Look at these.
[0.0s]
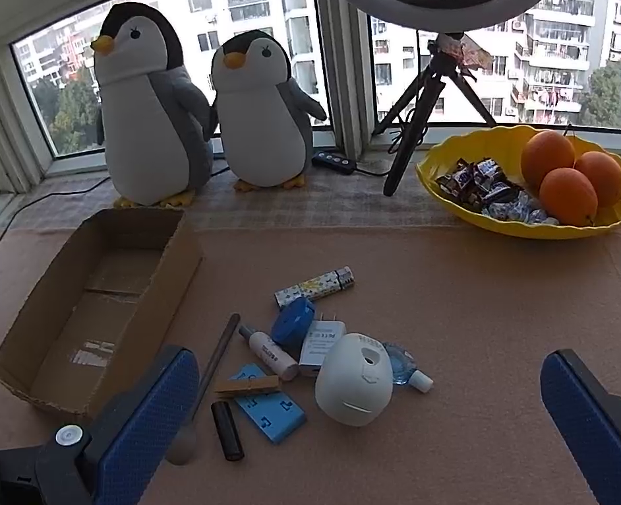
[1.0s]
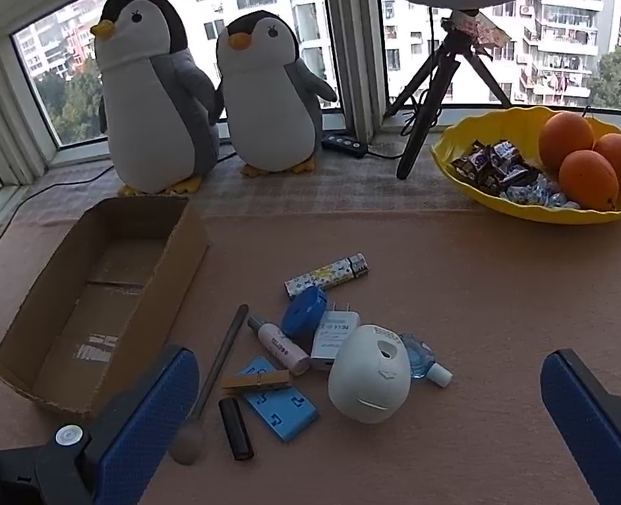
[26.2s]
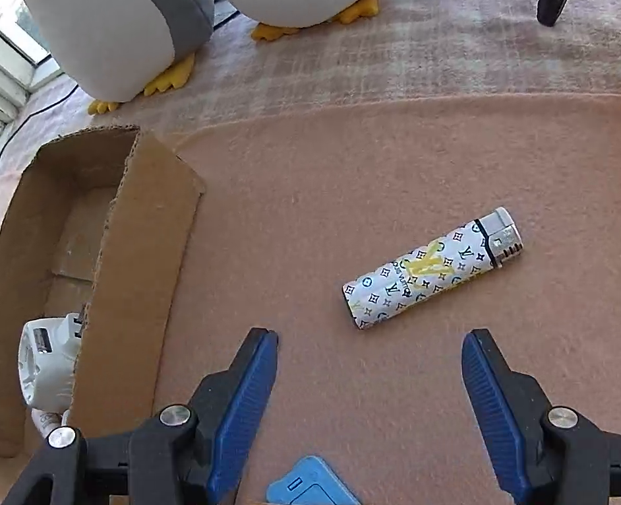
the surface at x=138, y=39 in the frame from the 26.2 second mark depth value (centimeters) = 28.2
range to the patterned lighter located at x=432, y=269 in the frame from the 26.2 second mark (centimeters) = 16.6
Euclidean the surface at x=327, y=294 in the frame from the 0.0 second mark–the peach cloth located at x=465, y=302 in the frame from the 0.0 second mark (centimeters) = 13.7
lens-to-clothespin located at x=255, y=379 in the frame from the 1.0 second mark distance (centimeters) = 31.7
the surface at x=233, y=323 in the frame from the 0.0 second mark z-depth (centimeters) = 40.1
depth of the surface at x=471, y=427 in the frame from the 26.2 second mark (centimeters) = 14.7
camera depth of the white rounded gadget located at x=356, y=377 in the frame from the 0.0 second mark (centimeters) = 27.5
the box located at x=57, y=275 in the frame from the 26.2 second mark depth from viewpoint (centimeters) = 29.7
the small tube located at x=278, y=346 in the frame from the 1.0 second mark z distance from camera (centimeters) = 33.3
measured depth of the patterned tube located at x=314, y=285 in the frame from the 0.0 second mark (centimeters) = 41.0
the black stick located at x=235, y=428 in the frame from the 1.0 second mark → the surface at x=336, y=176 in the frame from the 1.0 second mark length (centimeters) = 33.6
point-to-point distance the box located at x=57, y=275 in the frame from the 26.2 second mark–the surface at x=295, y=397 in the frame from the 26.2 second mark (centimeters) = 24.1
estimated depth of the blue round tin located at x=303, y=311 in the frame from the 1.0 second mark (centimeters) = 34.0
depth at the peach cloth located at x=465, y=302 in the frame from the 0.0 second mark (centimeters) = 37.1
